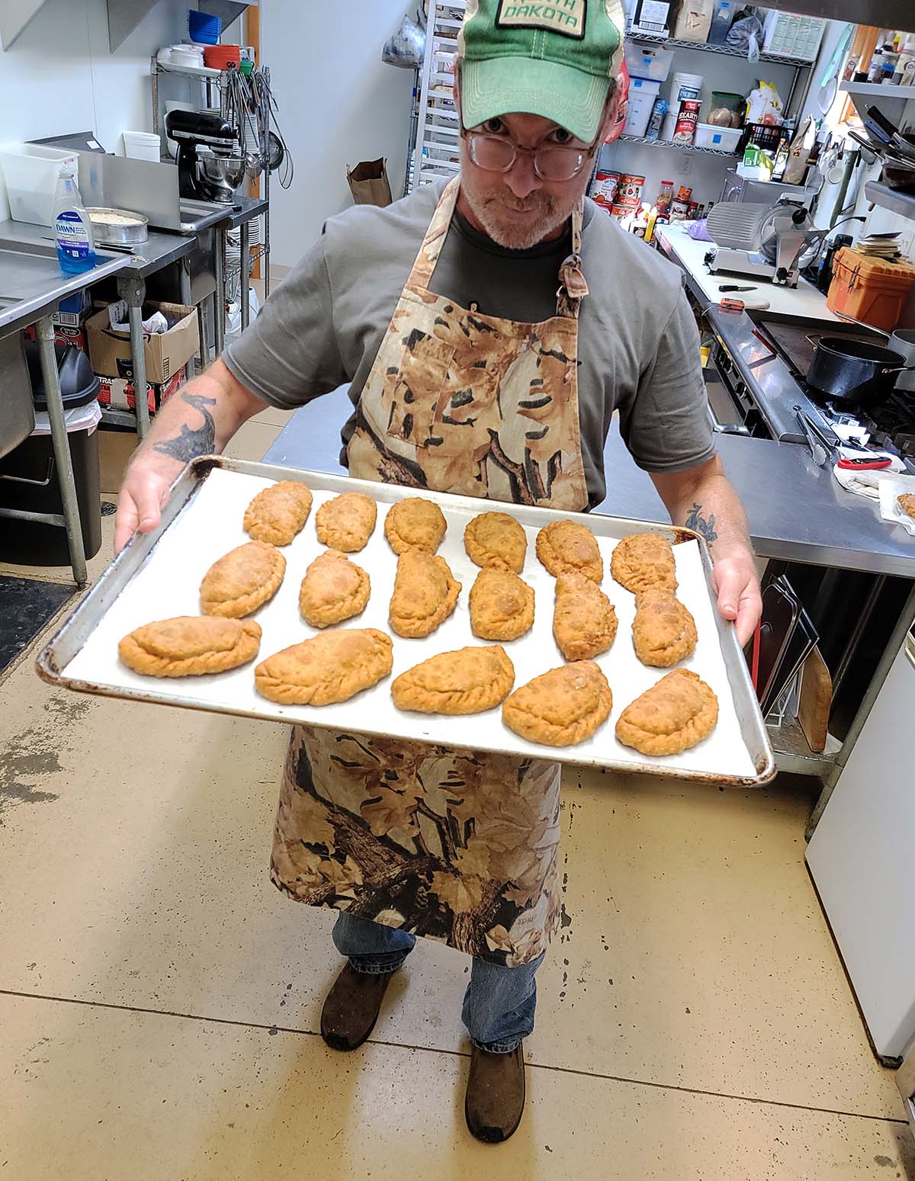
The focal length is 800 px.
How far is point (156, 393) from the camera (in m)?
3.53
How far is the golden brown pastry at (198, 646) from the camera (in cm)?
103.0
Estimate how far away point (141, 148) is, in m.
4.11
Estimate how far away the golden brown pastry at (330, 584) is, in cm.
121.6
